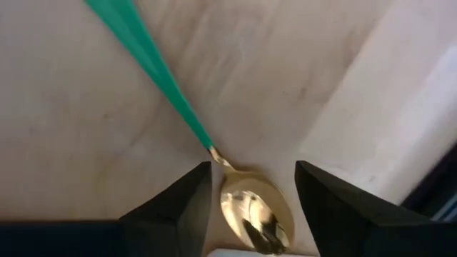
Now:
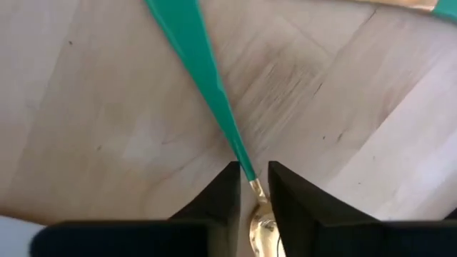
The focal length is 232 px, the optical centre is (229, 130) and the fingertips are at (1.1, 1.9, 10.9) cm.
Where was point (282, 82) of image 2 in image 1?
[224, 32]
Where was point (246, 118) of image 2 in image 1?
[192, 81]
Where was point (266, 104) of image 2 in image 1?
[211, 61]
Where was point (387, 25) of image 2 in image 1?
out of view
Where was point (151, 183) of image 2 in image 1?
[103, 163]
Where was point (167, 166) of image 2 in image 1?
[114, 143]
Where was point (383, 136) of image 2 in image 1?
[352, 86]
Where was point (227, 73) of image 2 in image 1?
[159, 31]
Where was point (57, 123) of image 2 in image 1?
out of view
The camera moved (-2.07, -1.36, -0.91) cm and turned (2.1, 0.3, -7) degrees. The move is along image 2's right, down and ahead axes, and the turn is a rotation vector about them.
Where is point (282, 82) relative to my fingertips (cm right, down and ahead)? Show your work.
Same point in image 1: (224, 32)
Lens distortion: small
Without the rotation = (224, 32) rotated by (-2.1, -0.3, 7) degrees = (234, 42)
Parallax in x = 234 - 282 = -48 px
Pixels from centre = 234 - 229 = 5 px
Depth = (focal length * move right - pixels from centre * move ahead) / parallax = (232 * (-2.07) - 5 * (-0.91)) / (-48) = (-480.24 - (-4.55)) / (-48) = -475.69 / (-48) = 9.9 cm
Right of the camera = (x - centre x) * depth / focal length = (282 - 229) * 9.9 / 232 = 2.3 cm
Down from the camera = (y - centre y) * depth / focal length = (82 - 130) * 9.9 / 232 = -2.0 cm
Offset = (right, down, depth) - fingertips = (2.3, -2.0, 9.9) - (1.1, 1.9, 10.9) = (1.2, -3.9, -1.0) cm
Between the fingers? no
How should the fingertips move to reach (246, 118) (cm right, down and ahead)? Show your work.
Same point in image 1: (192, 81)
Lens distortion: small
Without the rotation = (192, 81) rotated by (-2.1, -0.3, 7) degrees = (197, 86)
Parallax in x = 197 - 246 = -49 px
Pixels from centre = 197 - 229 = -32 px
Depth = (focal length * move right - pixels from centre * move ahead) / parallax = (232 * (-2.07) - (-32) * (-0.91)) / (-49) = (-480.24 - 29.12) / (-49) = -509.36 / (-49) = 10.4 cm
Right of the camera = (x - centre x) * depth / focal length = (246 - 229) * 10.4 / 232 = 0.8 cm
Down from the camera = (y - centre y) * depth / focal length = (118 - 130) * 10.4 / 232 = -0.5 cm
Offset = (right, down, depth) - fingertips = (0.8, -0.5, 10.4) - (1.1, 1.9, 10.9) = (-0.3, -2.4, -0.5) cm
Between the fingers? no
